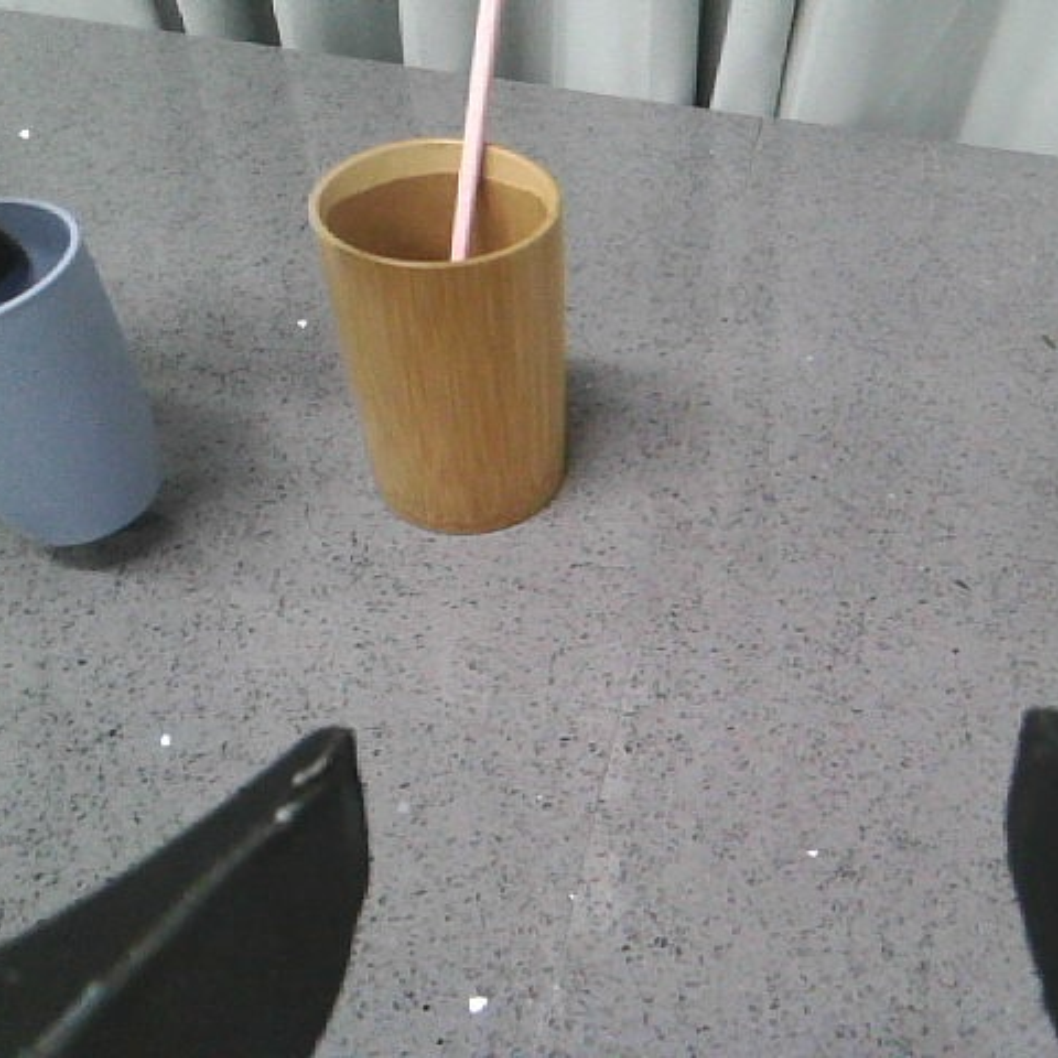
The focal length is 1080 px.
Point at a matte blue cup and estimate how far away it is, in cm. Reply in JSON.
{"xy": [71, 450], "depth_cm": 34.5}
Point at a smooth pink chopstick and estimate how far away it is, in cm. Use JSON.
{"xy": [479, 54], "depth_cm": 36.9}
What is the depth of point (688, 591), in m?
0.419
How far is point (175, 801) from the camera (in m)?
0.348
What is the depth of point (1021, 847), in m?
0.112
